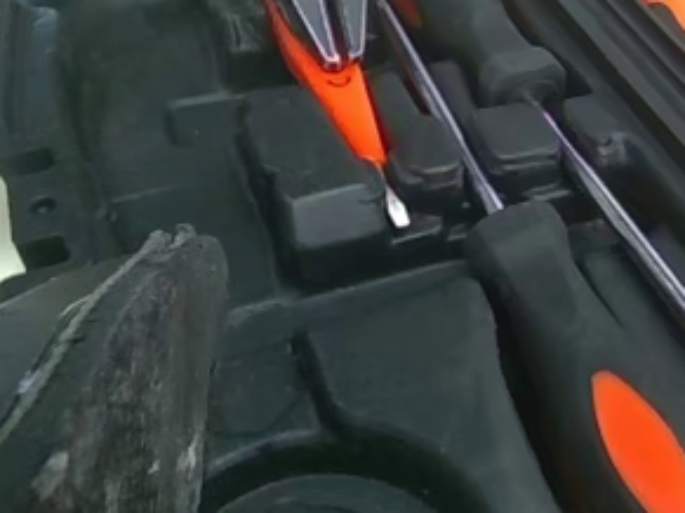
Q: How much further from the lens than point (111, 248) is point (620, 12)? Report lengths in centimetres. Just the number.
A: 3.6
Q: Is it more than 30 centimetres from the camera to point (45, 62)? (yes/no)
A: No.
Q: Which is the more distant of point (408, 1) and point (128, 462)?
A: point (408, 1)
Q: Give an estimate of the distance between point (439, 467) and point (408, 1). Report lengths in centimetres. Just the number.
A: 14.1
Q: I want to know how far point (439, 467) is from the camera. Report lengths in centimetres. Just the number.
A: 15.6
